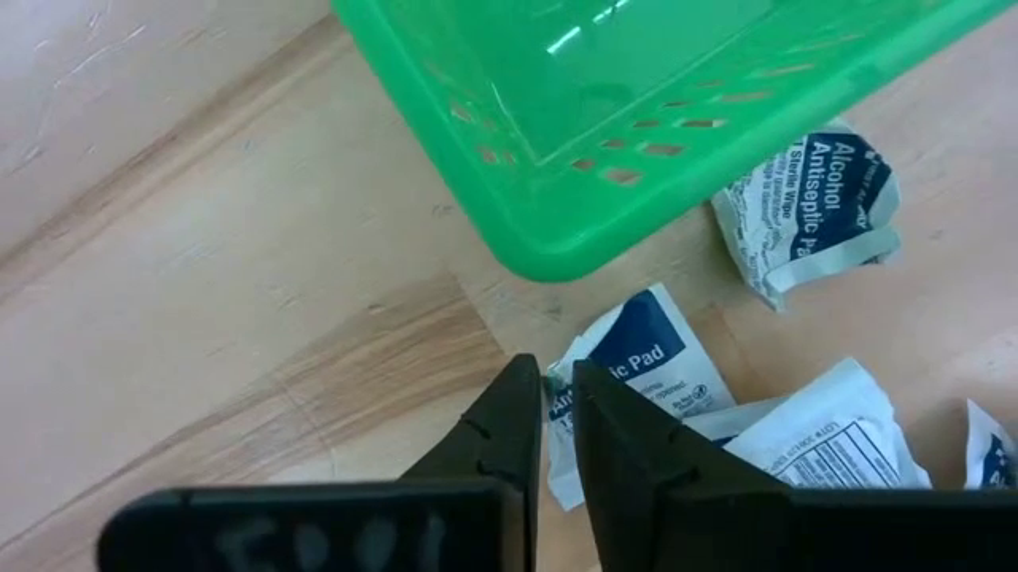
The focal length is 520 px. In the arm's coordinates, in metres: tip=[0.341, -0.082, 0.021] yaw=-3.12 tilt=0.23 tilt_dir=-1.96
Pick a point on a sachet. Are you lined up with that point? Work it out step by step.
Sachet: pixel (637, 371)
Spot straight below the gripper: (550, 361)
Offset right in the image ≈ 0.020 m
Offset up in the image ≈ -0.001 m
Image right, in the arm's axes = (cos(yaw), sin(yaw)) = (cos(-3.12), sin(-3.12)) = (-1.000, -0.022)
Image up, in the arm's axes = (-sin(yaw), cos(yaw)) = (0.022, -1.000)
Move = offset right × image right + offset up × image up = 0.020 × (-1.000, -0.022) + (-0.001) × (0.022, -1.000) = (-0.020, 0.001) m
Goal = tip + move = (0.341, -0.082) + (-0.020, 0.001) = (0.321, -0.081) m
Distance to move = √((-0.020)² + 0.001²) = 0.02002 m
Lined up (within 0.02 m)? 0.02002 ≥ 0.02, so no
